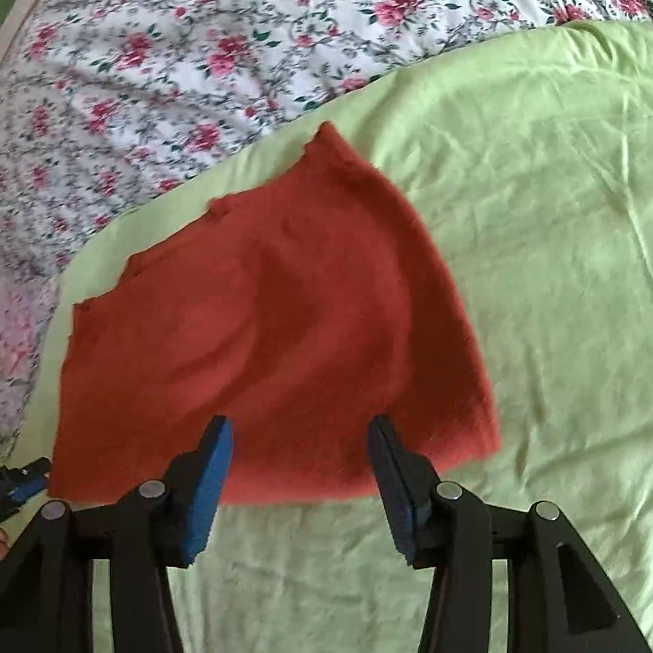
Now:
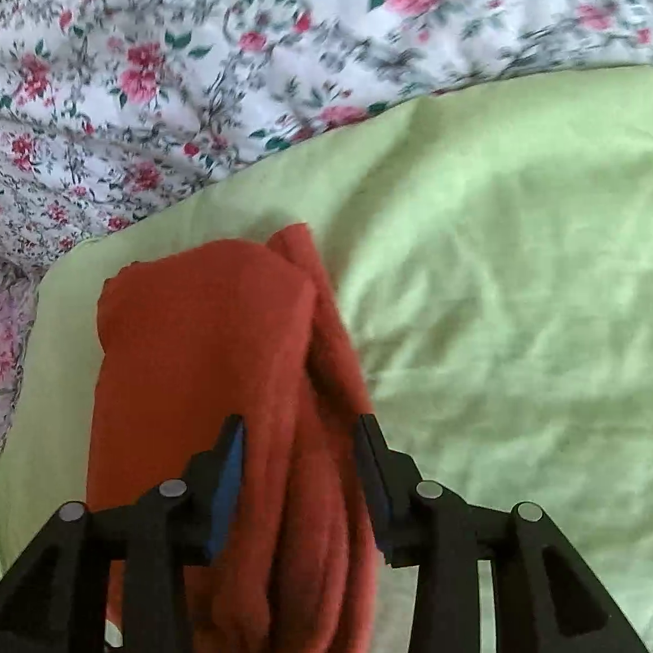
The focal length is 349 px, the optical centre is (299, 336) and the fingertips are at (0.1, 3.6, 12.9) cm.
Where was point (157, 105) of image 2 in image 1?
[232, 78]
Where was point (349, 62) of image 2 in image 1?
[359, 52]
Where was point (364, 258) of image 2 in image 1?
[381, 144]
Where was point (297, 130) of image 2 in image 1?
[326, 96]
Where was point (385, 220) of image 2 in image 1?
[389, 124]
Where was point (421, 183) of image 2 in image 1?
[405, 104]
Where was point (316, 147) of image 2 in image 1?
[340, 100]
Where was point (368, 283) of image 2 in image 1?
[386, 155]
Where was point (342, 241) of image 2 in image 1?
[365, 140]
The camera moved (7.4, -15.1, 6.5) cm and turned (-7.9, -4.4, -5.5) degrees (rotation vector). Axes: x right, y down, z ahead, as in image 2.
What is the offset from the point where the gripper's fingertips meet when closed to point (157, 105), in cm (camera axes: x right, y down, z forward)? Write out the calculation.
Match in image 1: (232, 78)
Lens distortion: too large to triangulate
Estimated depth ≈ 17.9 cm
Right of the camera ≈ -9.4 cm
Down from the camera ≈ -15.2 cm
From the fingertips = (right, down, depth) − fingertips = (-9.4, -15.2, 17.9) − (0.1, 3.6, 12.9) = (-9.5, -18.8, 5.0) cm
Between the fingers? no
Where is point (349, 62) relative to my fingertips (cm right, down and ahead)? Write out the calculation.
Match in image 1: (359, 52)
Lens distortion: too large to triangulate
Estimated depth ≈ 13.5 cm
Right of the camera ≈ 2.5 cm
Down from the camera ≈ -13.9 cm
From the fingertips = (right, down, depth) − fingertips = (2.5, -13.9, 13.5) − (0.1, 3.6, 12.9) = (2.4, -17.5, 0.6) cm
Between the fingers? no
